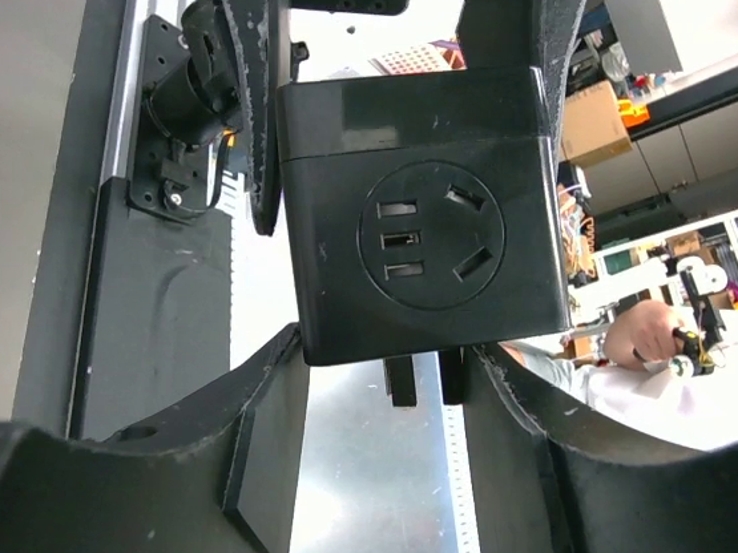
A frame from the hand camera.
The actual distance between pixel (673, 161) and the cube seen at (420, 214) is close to 502 cm.
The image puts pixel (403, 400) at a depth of 13 cm.
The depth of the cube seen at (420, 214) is 11 cm.
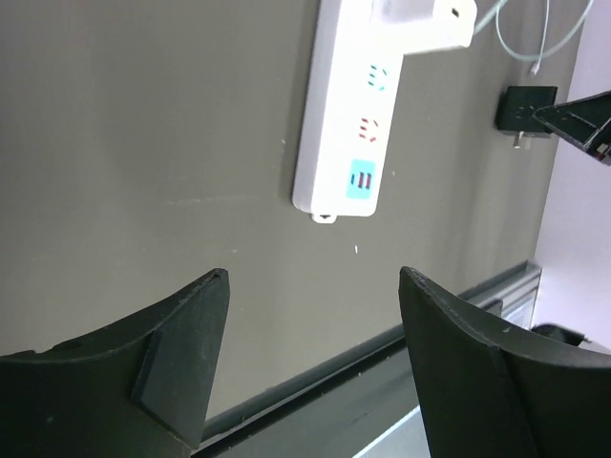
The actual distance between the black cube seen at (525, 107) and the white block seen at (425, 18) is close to 33 cm.
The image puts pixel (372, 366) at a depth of 46 cm.
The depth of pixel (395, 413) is 51 cm.
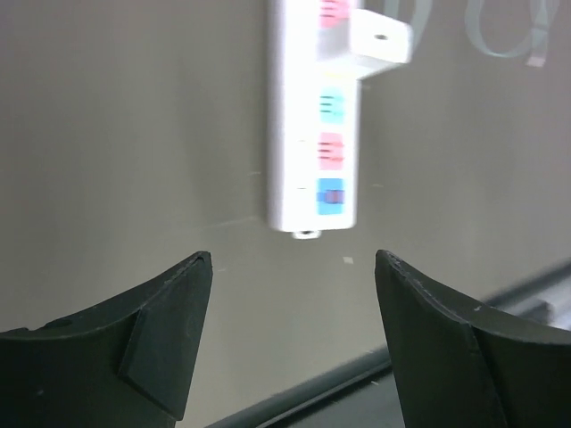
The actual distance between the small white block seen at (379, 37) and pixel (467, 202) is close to 29 cm.
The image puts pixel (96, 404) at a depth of 7 cm.
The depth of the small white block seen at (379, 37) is 26 cm.
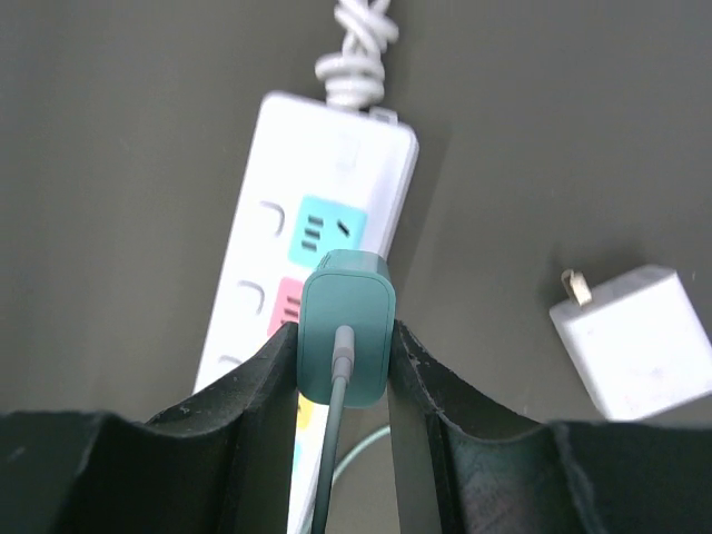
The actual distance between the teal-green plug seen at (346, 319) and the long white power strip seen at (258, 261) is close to 10 cm.
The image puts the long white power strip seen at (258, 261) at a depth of 22 cm.
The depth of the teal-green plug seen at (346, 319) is 13 cm.
